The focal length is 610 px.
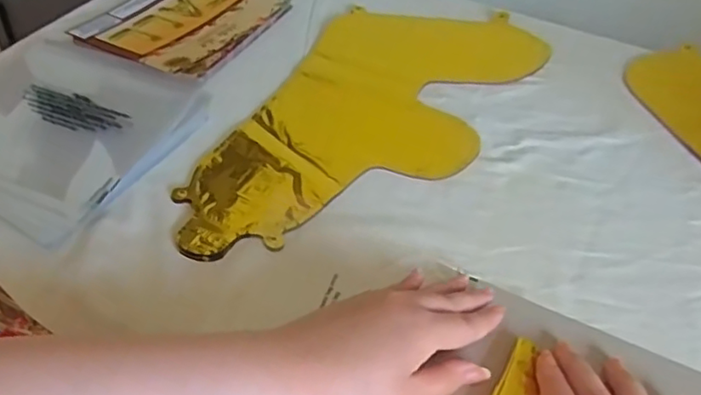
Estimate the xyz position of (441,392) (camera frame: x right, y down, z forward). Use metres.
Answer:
(0.053, 0.120, 0.386)

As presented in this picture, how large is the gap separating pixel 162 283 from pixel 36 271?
0.101 m

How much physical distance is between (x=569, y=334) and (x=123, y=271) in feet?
1.022

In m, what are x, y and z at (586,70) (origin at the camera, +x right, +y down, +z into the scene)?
(0.224, -0.123, 0.669)

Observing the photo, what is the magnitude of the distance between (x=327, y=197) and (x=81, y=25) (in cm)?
38.3

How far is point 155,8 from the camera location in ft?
2.304

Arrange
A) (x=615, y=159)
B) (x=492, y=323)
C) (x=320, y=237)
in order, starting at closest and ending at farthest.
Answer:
1. (x=492, y=323)
2. (x=320, y=237)
3. (x=615, y=159)

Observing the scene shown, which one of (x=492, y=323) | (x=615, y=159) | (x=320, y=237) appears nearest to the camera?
(x=492, y=323)

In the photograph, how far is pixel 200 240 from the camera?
18.07 inches

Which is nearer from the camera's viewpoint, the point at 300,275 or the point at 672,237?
the point at 300,275

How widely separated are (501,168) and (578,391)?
0.216 m

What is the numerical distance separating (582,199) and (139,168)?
36.2cm

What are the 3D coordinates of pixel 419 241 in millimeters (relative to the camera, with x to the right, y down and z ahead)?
(50, 35, 492)

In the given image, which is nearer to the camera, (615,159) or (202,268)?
(202,268)

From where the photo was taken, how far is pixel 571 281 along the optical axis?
47.3 cm

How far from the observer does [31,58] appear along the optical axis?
1.995 feet

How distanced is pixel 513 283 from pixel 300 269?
0.501ft

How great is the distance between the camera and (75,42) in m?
0.640

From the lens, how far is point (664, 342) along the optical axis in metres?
0.440

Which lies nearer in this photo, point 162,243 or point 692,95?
point 162,243

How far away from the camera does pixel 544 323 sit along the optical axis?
1.446ft

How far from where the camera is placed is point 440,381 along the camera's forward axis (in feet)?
1.264

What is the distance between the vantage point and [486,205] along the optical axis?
0.521 meters
